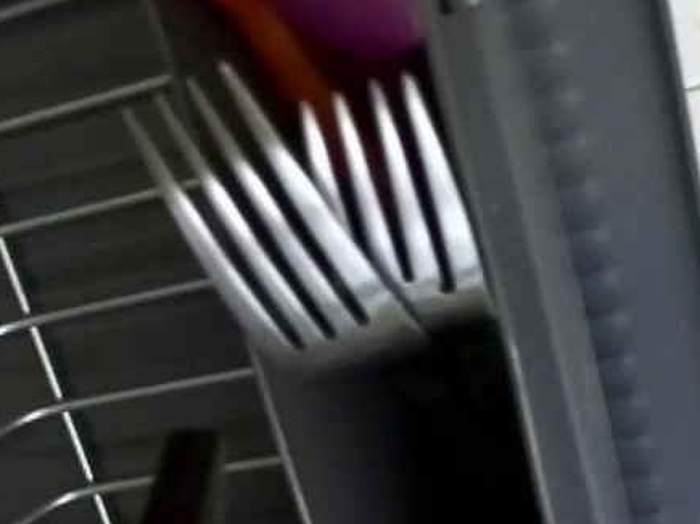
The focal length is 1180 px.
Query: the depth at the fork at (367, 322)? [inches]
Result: Looks like 8.7 in.
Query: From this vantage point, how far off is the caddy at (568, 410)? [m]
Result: It's roughly 0.238 m from the lens.
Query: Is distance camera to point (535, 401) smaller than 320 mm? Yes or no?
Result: Yes.
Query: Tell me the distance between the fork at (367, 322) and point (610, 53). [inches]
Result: Roughly 5.2 in in a straight line.
